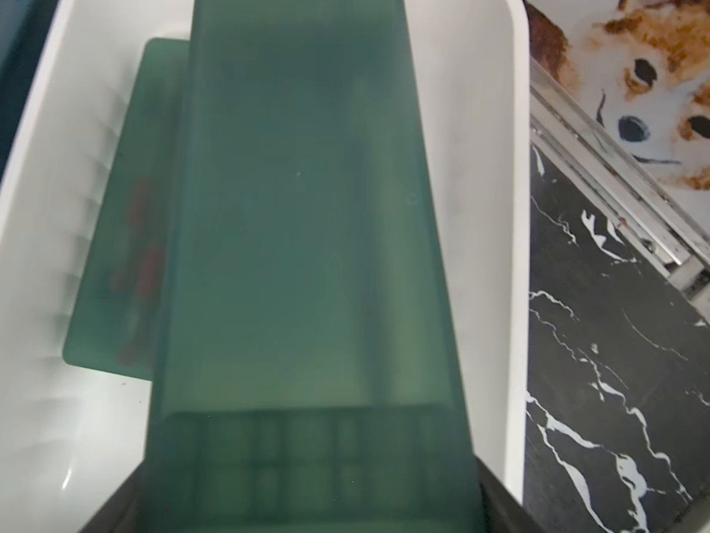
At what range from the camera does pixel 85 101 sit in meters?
0.207

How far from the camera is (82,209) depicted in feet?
0.706

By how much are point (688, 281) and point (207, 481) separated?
303mm

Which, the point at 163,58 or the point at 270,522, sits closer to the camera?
the point at 270,522

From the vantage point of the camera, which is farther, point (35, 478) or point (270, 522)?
point (35, 478)

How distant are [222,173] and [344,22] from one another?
0.192ft

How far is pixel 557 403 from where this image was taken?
242 millimetres

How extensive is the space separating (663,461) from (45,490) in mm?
345

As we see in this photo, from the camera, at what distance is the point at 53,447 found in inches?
8.54

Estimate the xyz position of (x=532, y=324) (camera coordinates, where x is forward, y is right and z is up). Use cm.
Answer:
(24.9, 10.3, -3.1)

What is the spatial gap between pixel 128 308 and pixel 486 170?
0.196 metres

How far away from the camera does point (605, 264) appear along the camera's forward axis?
260 millimetres

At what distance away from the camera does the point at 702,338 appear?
0.254 meters

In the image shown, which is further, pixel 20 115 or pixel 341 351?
pixel 20 115

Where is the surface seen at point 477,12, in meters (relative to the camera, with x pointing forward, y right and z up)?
(0.210, 0.063, 0.125)

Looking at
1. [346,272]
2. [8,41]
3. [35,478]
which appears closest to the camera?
[346,272]

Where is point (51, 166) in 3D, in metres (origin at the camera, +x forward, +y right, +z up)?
(0.191, -0.160, 0.049)

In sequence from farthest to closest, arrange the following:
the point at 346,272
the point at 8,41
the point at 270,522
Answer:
1. the point at 8,41
2. the point at 346,272
3. the point at 270,522

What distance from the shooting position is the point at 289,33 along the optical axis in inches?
4.52

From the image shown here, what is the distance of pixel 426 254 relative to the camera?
0.093 m

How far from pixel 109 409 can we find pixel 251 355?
20.1 centimetres

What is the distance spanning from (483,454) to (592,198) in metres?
0.172

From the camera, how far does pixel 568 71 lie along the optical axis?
1.026ft
